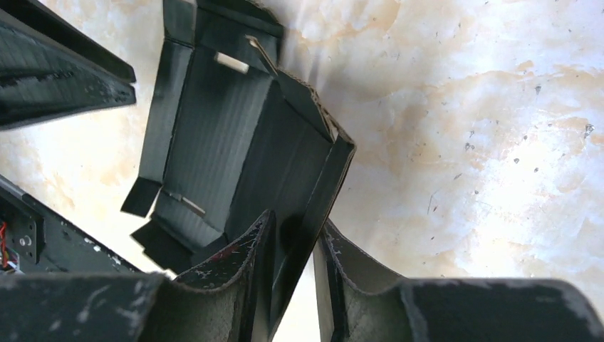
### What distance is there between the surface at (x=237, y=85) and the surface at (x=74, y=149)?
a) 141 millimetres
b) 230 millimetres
b

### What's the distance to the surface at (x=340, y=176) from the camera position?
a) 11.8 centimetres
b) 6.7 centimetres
a

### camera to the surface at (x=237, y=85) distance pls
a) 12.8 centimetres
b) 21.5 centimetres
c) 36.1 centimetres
b

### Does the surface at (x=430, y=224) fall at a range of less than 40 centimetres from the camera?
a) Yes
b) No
a

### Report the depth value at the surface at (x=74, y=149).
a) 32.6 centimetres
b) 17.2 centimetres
a

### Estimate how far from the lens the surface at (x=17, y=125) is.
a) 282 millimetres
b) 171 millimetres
b

